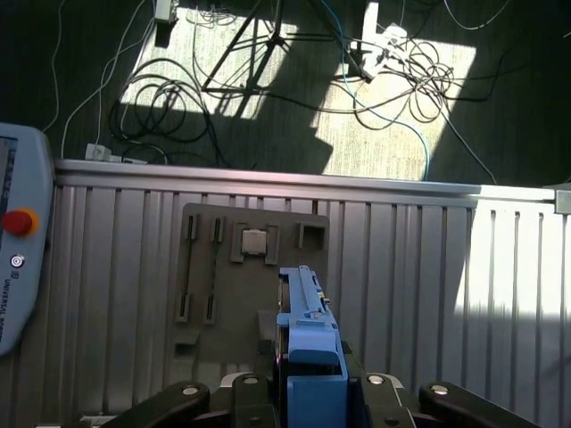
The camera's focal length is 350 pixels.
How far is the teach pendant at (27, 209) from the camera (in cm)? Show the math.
True size: about 25.1 cm
Endpoints: (27, 127), (27, 321)
Size in pixels = 321 - 127 = 194 px
Depth = focal length * true size / size in pixels = 350 * 25.1 / 194 = 45.3 cm
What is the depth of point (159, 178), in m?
0.499
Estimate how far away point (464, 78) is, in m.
1.439
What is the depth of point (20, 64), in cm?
131.4
